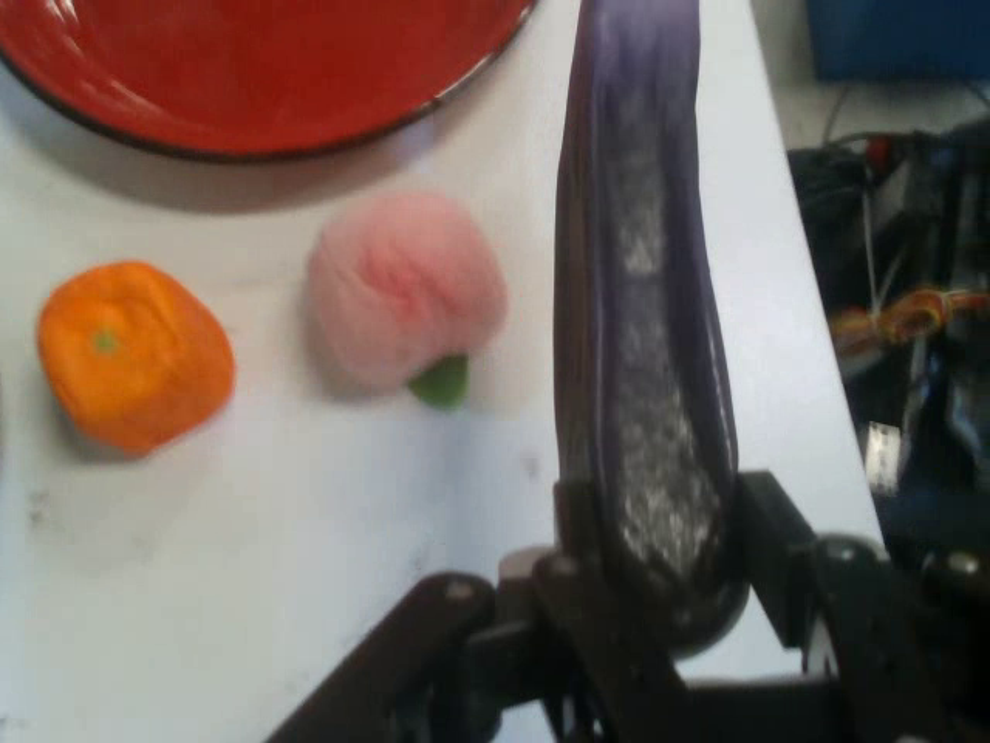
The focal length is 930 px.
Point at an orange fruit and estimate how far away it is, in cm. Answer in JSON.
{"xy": [133, 353], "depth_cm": 30.6}
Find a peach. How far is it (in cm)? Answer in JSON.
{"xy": [406, 302], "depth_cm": 30.6}
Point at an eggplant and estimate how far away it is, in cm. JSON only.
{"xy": [634, 342], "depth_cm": 18.4}
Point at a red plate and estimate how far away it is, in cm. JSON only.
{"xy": [234, 79], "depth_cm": 38.4}
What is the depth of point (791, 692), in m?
0.109
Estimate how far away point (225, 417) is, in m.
0.352
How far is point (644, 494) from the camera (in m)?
0.174
